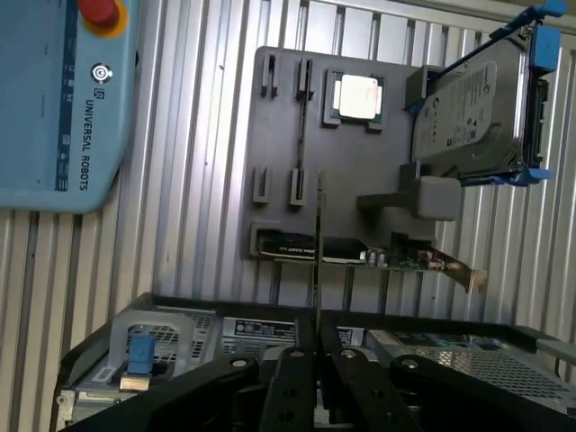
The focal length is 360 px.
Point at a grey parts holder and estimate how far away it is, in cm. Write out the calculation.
Location: (302, 135)
Endpoints: (247, 152), (411, 137)
Size in pixels = sqrt((411 - 247)^2 + (152 - 137)^2) = 165 px
Real size ≈ 17.7 cm
Distance = focal length * real size / size in pixels = 360 * 17.7 / 165 = 38.6 cm
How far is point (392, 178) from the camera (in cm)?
37.7
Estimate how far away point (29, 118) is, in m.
0.307
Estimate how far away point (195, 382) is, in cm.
8.9
